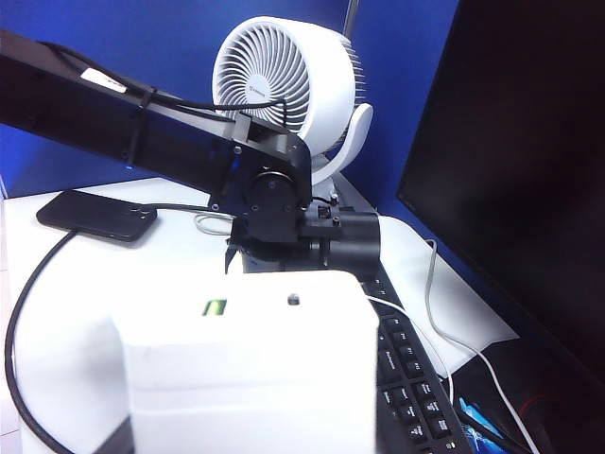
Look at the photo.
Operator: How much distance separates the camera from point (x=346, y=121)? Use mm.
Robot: ~639 millimeters
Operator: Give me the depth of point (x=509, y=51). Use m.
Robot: ~0.368 meters
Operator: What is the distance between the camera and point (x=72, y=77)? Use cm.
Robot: ~26.0 centimeters
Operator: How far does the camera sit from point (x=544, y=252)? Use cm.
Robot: ~39.0 centimeters
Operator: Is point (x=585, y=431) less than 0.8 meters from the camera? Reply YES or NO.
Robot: YES
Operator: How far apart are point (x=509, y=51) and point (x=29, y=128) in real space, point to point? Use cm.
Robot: ~37.0 centimeters
